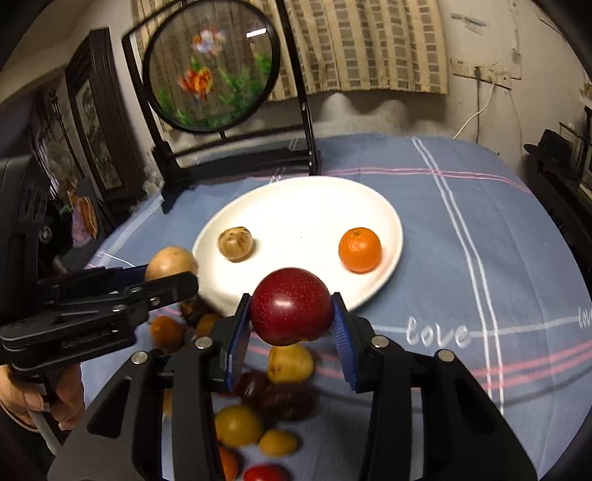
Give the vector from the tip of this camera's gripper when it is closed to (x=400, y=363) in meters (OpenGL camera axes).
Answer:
(0.034, -0.003, 0.069)

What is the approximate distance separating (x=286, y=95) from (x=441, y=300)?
85.6cm

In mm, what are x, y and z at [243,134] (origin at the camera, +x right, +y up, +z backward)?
(-96, 205, -396)

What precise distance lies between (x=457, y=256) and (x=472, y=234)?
48mm

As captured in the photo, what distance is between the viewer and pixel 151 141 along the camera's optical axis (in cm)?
120.0

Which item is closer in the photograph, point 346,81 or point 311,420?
point 311,420

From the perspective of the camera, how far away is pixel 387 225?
9.82 inches

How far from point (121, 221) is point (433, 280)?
2.04 m

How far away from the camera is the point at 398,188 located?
32.2 cm

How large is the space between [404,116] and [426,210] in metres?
0.79

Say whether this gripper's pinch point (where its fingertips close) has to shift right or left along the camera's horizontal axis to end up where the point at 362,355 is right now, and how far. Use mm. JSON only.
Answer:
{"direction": "right", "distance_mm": 23}

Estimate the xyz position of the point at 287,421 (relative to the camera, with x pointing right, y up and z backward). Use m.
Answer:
(-0.005, -0.145, -0.141)

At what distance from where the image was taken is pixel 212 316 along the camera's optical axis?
20.0cm

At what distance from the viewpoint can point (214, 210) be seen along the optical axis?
15.40 inches

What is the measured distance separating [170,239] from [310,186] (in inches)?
10.06

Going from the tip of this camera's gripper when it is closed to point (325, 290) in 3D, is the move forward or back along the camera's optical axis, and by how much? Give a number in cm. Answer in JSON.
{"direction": "back", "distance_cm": 2.4}

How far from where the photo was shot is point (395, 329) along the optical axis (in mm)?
179

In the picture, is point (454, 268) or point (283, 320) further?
point (454, 268)

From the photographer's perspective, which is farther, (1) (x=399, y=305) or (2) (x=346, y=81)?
(2) (x=346, y=81)

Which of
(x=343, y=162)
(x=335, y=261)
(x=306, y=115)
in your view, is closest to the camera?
(x=335, y=261)

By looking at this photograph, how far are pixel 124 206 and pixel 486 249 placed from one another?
75.06 inches

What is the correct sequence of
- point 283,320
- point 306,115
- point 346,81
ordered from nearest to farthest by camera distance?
point 283,320
point 306,115
point 346,81

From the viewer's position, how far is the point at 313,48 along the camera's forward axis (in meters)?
0.66

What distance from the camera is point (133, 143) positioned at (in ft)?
3.79

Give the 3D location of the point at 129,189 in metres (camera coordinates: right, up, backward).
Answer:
(-1.109, 0.355, -1.217)

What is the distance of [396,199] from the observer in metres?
0.30

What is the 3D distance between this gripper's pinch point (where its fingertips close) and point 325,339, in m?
0.09
